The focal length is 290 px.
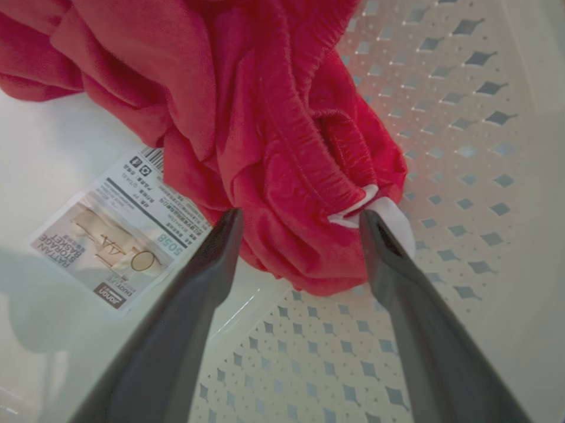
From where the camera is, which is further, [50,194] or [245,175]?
[50,194]

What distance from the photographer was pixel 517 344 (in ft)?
0.320

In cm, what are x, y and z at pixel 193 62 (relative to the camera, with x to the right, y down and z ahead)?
(-3.2, -5.3, 10.2)

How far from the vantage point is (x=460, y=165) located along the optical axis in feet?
0.431

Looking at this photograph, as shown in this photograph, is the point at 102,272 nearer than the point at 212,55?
No

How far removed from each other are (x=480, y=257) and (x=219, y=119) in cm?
12.7

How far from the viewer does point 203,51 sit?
0.336 feet

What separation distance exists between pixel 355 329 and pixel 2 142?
0.638 ft

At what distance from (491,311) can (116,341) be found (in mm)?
191

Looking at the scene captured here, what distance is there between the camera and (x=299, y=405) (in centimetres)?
13.8

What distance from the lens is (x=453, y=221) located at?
13.7 centimetres

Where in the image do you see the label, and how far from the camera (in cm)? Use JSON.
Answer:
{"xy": [121, 247], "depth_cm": 16.3}

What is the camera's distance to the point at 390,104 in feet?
0.471

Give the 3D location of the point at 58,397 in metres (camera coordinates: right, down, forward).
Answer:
(-0.126, 0.105, 0.162)

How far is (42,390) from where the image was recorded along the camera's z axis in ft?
0.519

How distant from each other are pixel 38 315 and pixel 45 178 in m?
0.073

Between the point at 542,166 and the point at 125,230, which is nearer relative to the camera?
the point at 542,166

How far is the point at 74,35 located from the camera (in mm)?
98
